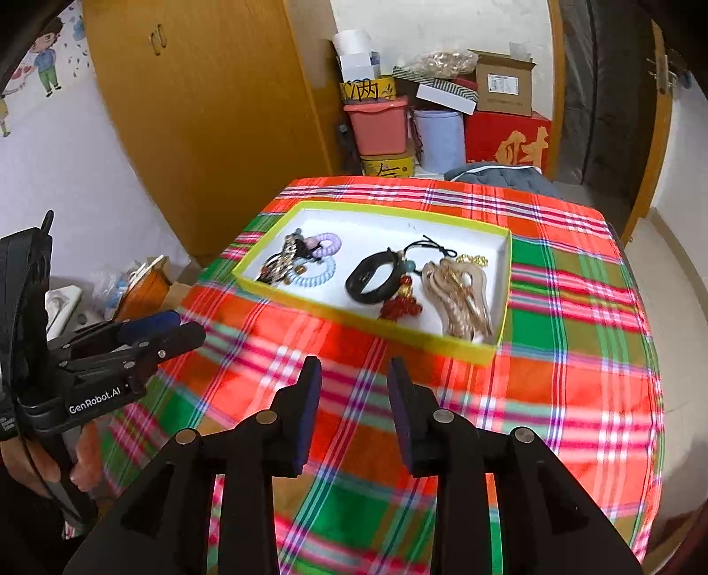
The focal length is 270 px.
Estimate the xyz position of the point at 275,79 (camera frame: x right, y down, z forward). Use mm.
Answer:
(-202, -572, 526)

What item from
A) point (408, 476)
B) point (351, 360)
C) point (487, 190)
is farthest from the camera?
point (487, 190)

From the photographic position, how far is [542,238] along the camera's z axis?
0.278 meters

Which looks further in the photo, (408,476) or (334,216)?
(334,216)

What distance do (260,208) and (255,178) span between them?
128 mm

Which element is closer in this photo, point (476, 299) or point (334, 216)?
point (476, 299)

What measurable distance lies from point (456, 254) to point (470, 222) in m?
0.039

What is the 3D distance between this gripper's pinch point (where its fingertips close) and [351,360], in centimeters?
10.3

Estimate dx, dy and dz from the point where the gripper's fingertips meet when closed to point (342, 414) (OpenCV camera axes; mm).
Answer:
(-9, 56, 72)

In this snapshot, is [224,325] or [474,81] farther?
[474,81]

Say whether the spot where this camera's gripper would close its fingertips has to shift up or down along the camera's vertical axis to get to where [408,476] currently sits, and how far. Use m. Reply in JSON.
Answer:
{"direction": "down", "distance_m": 0.091}

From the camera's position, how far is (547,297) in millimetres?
228

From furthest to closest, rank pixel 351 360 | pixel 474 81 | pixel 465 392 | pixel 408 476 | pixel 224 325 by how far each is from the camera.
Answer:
pixel 474 81
pixel 224 325
pixel 351 360
pixel 465 392
pixel 408 476

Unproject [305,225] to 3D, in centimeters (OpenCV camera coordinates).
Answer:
(-6.7, -10.2, 37.3)

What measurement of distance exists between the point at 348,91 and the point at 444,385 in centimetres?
96.8

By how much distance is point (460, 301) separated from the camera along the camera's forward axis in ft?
0.655

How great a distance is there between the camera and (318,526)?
5.65 inches

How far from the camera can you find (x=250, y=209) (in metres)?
0.899

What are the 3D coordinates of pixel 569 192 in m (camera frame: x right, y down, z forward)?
(1.299, -0.629, 1.153)

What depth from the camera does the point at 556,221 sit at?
0.967 feet

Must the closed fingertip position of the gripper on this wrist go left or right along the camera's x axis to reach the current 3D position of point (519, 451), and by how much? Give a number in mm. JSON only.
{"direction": "right", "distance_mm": 47}

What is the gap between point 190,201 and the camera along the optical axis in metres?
0.887

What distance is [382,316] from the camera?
234 millimetres

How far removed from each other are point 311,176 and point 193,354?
26.42 inches

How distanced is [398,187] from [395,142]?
0.613 m

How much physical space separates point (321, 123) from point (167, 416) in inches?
29.99

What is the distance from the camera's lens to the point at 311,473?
0.566ft
